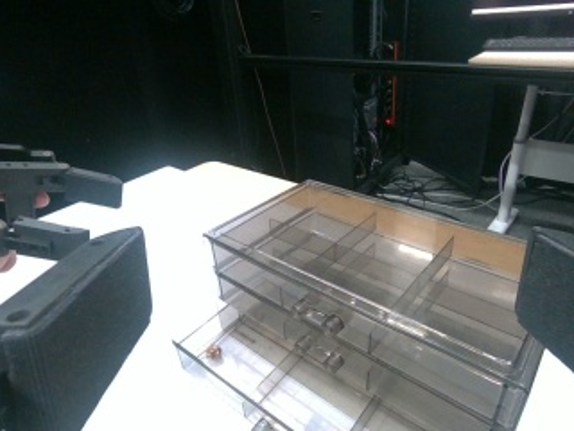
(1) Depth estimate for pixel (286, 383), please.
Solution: Around 0.30 m.
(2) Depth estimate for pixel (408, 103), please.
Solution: Around 2.10 m.
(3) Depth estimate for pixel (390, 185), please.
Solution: Around 2.08 m.
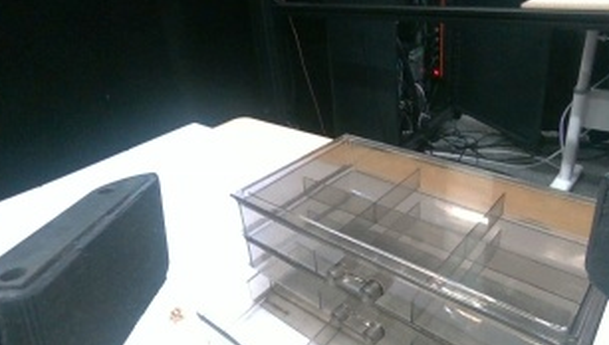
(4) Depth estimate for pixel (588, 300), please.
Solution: Around 0.19 m.
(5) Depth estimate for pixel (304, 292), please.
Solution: Around 0.31 m.
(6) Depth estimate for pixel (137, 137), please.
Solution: Around 1.18 m.
